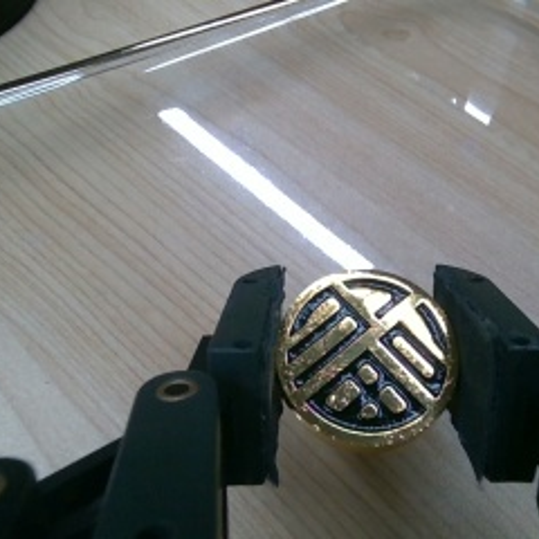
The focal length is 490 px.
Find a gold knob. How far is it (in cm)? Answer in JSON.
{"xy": [369, 358], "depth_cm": 7.9}
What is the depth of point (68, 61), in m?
0.179
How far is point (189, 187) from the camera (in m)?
0.152
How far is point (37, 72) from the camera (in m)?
0.177
